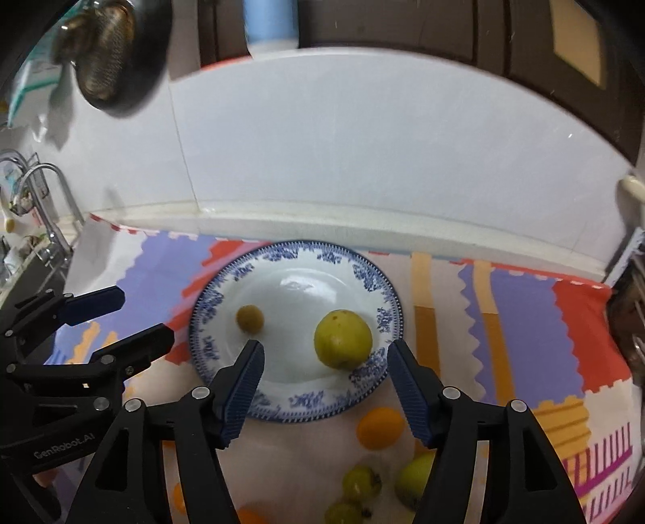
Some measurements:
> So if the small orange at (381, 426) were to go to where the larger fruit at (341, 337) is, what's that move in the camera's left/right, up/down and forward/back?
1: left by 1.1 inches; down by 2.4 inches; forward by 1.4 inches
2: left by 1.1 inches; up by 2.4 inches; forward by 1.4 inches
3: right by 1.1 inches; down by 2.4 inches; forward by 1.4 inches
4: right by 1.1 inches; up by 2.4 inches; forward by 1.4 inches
2
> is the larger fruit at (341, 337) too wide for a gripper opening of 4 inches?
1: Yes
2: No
2
